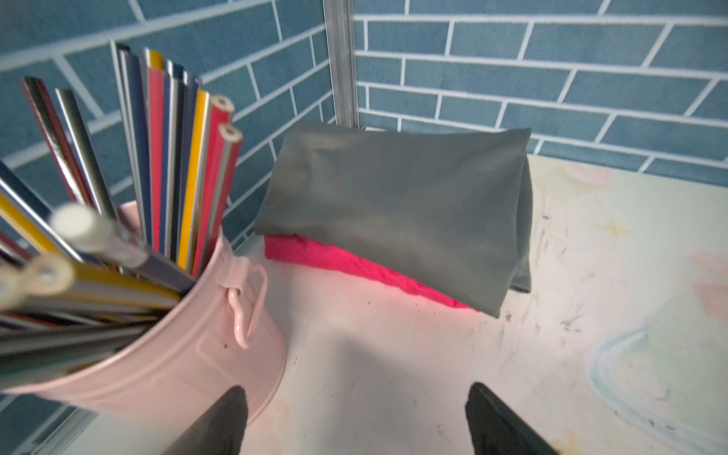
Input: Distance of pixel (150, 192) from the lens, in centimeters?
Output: Maybe 12.7 cm.
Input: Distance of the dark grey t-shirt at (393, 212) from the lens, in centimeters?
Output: Maybe 20.7 cm.
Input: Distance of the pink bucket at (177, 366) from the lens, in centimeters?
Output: Maybe 10.8 cm.
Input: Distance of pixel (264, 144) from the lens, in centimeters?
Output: Maybe 34.0 cm.
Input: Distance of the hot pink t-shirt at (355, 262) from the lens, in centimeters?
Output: Maybe 22.6 cm.
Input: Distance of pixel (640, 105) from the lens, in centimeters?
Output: Maybe 30.4 cm.
